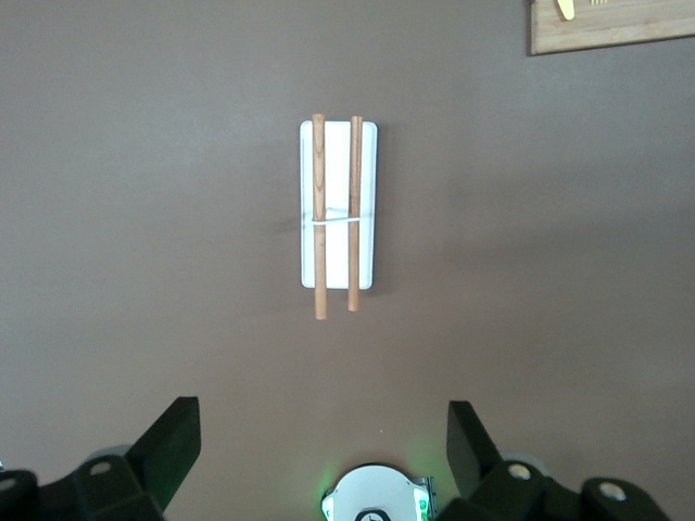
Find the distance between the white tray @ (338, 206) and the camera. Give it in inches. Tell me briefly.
The white tray @ (338, 206) has a depth from the camera of 23.8 in.
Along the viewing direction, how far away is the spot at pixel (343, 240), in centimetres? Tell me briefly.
In this image, the depth of the spot at pixel (343, 240) is roughly 59.0 cm.
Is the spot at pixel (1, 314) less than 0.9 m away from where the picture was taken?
yes
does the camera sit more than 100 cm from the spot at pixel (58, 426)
no
